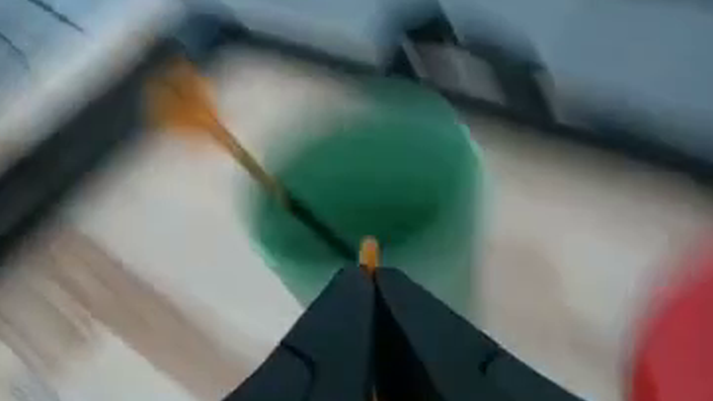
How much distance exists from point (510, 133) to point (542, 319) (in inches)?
4.90

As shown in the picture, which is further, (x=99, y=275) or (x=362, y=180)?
(x=99, y=275)

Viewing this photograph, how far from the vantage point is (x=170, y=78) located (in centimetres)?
49.3

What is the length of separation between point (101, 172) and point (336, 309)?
0.414 metres

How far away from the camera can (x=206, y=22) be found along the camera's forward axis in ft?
1.700

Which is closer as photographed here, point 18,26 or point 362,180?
point 362,180

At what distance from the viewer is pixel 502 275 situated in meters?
0.335

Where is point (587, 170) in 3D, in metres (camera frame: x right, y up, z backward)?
(0.127, 0.017, -0.364)

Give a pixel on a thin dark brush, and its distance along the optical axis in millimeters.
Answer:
(273, 182), 245 millimeters

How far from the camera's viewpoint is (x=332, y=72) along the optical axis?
0.461 meters

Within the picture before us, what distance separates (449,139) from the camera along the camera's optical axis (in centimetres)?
23.4

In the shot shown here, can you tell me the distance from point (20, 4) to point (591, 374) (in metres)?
2.695

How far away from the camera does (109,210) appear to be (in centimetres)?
42.8

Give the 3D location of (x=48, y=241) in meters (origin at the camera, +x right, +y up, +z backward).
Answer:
(-0.209, -0.028, -0.423)

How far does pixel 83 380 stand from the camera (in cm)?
34.8

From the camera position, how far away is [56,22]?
2.250 meters

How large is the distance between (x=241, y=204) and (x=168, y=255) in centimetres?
5.5
